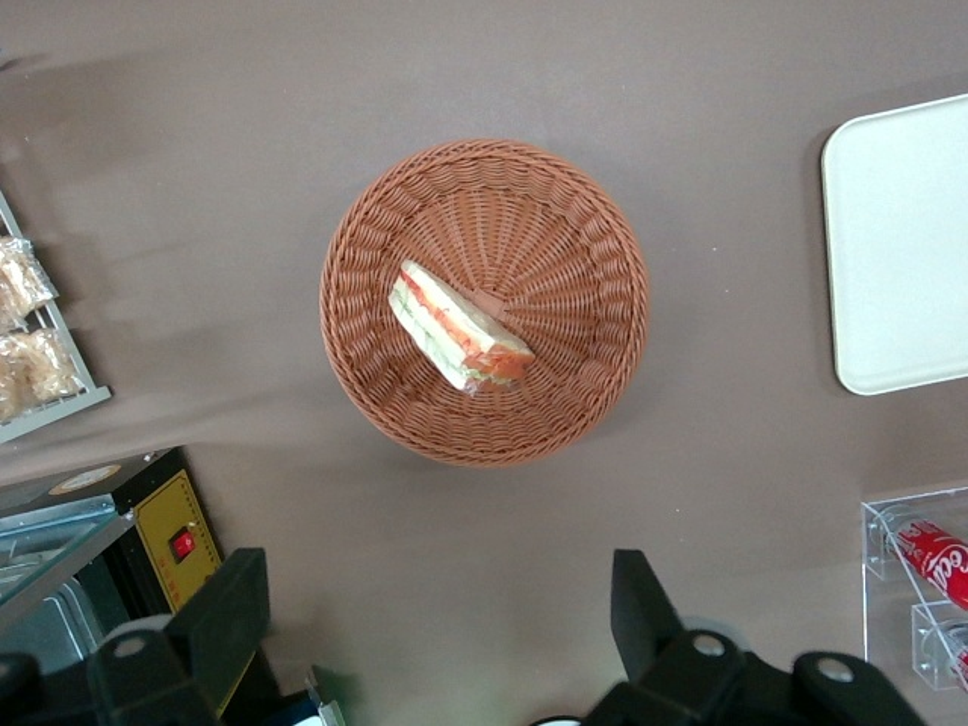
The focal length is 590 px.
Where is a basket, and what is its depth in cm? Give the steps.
Position in the image: (607, 241)
Endpoints: (319, 303), (646, 303)
Apparent size = 646 - 319 = 327 px
Real size ≈ 29.0 cm
Depth = focal length · real size / apparent size = 590 · 29.0 / 327 = 52.3 cm
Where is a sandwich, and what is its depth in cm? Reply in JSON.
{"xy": [459, 330], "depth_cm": 47.1}
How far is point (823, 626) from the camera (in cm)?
65.9
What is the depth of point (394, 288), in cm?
54.6
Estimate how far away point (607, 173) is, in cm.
54.6
